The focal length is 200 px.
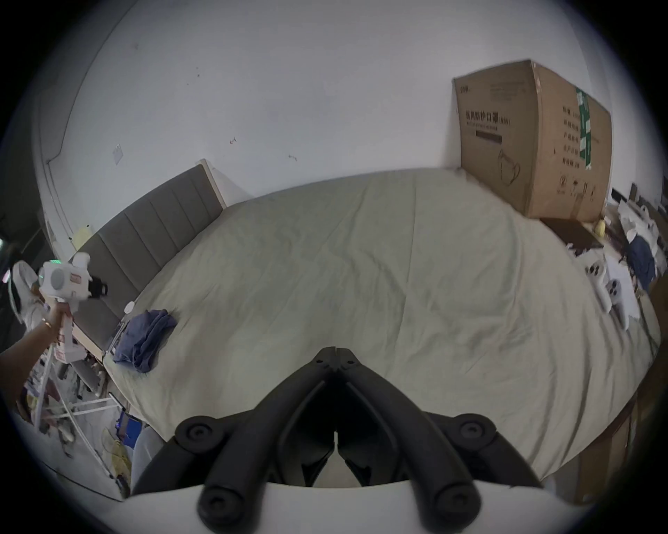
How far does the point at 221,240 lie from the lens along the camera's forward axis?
0.73 meters

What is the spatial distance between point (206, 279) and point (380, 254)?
0.50m

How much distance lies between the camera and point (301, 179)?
1.07m

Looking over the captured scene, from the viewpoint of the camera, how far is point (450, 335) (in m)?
0.25

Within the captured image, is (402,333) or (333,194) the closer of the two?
(402,333)

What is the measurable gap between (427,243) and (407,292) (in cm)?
15.7

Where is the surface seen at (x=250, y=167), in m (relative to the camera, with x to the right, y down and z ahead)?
(-0.505, -0.608, 1.043)

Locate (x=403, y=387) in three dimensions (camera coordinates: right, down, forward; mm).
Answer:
(90, 154, 215)

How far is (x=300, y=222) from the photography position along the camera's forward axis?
0.65 m

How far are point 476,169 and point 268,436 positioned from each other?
1.06m

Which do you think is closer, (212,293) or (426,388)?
(426,388)

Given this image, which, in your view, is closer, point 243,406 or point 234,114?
point 243,406

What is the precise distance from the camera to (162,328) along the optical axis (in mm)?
381

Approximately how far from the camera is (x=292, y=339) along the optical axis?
0.31 metres

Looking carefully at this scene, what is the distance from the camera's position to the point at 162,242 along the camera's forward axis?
0.73 metres

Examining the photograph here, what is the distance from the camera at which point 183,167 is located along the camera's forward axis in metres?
1.05

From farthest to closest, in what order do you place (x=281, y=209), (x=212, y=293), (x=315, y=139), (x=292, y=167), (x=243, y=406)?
(x=292, y=167), (x=315, y=139), (x=281, y=209), (x=212, y=293), (x=243, y=406)

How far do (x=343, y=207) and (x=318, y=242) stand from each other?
0.703 feet

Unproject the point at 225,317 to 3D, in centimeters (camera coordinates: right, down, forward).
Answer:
(-23.5, 10.8, 38.2)

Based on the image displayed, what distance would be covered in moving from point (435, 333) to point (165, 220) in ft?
3.81

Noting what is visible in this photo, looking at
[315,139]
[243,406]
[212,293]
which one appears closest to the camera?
[243,406]

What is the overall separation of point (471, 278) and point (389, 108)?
90.6 cm

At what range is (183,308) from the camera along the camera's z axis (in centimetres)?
44.1
